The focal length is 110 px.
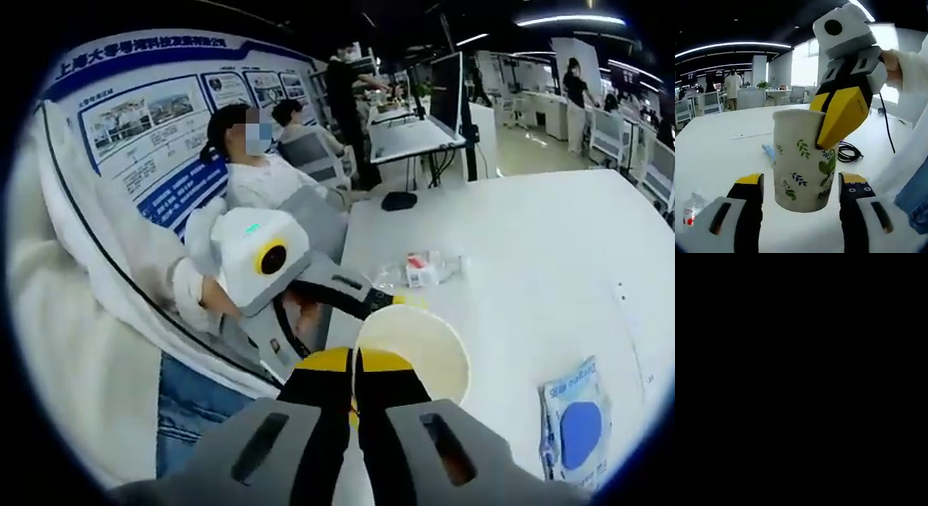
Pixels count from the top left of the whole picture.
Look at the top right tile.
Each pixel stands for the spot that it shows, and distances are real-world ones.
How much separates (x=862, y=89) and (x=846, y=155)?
0.359 metres

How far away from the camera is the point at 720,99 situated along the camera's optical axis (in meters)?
2.046

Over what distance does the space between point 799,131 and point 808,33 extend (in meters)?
4.186

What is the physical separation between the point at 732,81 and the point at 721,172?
2688mm

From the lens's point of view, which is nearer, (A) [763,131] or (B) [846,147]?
(B) [846,147]

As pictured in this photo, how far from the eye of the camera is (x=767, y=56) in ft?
17.195

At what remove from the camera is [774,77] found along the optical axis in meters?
5.975

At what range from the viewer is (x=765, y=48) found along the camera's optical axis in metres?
4.209

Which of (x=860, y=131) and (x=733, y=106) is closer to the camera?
(x=860, y=131)

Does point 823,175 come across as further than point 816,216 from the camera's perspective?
No

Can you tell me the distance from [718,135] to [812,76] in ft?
11.565

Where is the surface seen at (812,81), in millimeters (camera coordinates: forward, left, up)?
(3507, -363, 1510)

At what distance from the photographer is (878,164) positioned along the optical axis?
336 mm

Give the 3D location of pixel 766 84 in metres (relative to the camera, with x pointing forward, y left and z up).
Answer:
(3.608, 1.222, 1.480)

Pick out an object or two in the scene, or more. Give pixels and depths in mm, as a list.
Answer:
- desk (708, 158): 300 mm

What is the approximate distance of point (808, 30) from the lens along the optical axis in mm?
2639

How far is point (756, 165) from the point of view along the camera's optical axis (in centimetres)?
32.4

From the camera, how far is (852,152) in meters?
0.423
